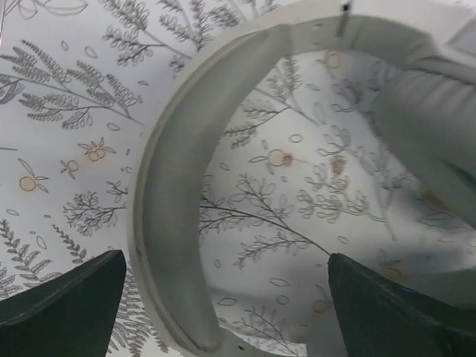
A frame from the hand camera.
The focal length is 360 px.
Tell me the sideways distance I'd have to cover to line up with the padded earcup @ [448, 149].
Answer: 73 millimeters right
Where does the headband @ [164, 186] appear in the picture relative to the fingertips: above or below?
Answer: above
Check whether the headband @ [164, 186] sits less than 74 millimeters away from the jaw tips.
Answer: yes
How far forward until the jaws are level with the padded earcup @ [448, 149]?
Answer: 11 millimeters
